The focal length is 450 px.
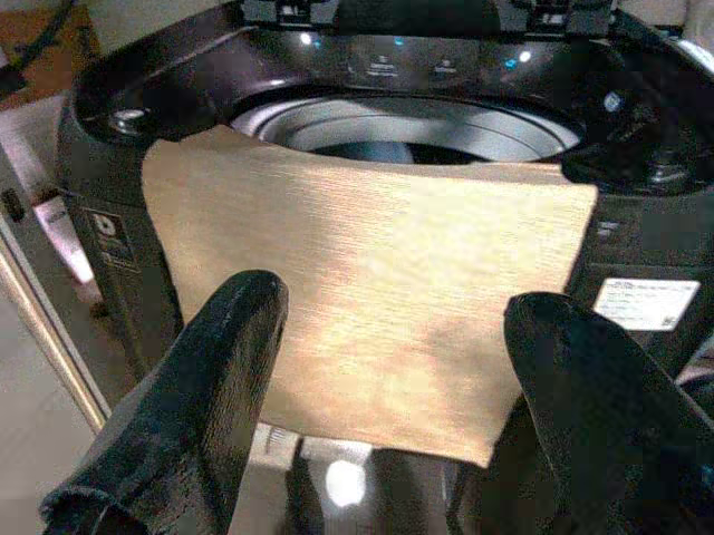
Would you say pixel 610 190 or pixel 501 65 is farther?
pixel 501 65

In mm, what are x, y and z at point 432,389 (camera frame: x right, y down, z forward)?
(64, 107, 385)

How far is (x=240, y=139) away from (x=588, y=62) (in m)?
0.425

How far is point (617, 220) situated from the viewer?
0.290 meters

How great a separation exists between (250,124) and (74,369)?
0.373 metres

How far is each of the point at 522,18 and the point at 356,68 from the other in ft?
0.746

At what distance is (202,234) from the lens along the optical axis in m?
0.369

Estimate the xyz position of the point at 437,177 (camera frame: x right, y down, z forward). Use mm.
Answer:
(53, -56, 298)

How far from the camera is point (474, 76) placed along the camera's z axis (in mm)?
611

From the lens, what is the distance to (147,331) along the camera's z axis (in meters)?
0.486

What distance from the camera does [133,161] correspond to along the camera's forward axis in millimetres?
366

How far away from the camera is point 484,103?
0.653 metres

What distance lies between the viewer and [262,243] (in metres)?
0.355

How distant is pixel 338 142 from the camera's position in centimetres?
74.7

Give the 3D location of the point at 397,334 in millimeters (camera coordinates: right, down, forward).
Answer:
(32, 57, 363)

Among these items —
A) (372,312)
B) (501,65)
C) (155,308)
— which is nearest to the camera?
(372,312)

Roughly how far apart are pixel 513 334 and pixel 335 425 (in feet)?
1.223

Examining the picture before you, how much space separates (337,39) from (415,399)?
19.92 inches

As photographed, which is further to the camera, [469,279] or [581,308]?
[469,279]

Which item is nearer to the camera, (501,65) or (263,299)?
(263,299)

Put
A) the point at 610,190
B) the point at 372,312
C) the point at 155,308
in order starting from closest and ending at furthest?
the point at 610,190 < the point at 372,312 < the point at 155,308

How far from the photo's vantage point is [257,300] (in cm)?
8.9

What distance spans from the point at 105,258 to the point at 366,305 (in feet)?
0.880
